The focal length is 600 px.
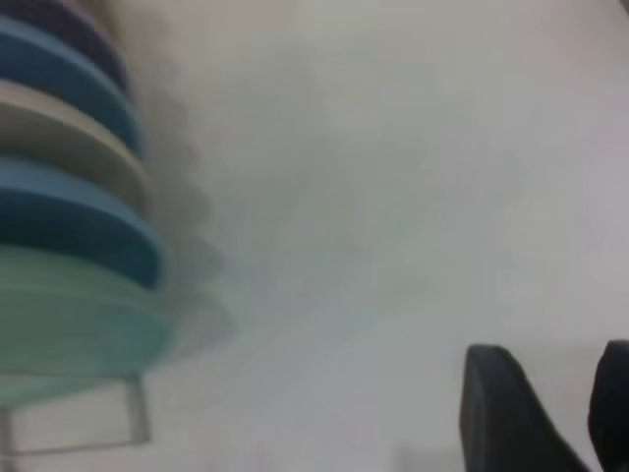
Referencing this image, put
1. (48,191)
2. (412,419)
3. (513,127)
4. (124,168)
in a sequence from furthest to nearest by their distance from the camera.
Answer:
(513,127), (412,419), (124,168), (48,191)

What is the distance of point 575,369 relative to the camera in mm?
329

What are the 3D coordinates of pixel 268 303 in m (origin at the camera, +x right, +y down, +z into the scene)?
(-0.025, 0.039, 0.371)

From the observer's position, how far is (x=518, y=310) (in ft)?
1.13

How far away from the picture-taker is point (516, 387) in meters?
0.10

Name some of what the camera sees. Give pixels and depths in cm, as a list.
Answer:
- rack (137, 414): 36.0 cm

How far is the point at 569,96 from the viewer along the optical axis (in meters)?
0.39

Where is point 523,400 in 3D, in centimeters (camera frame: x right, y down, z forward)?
(3.6, 2.7, 10.1)

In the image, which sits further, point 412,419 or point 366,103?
point 366,103

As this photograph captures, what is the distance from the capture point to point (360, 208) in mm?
384

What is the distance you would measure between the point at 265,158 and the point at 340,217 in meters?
0.07

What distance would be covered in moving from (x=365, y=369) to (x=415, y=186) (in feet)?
0.40

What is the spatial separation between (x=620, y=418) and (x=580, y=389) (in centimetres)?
23.2

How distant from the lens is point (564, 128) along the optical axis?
380mm

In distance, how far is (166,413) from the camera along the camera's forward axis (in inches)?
14.08

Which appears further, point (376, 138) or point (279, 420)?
point (376, 138)

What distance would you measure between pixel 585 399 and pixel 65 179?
0.28m

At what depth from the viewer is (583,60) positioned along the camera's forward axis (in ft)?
1.30
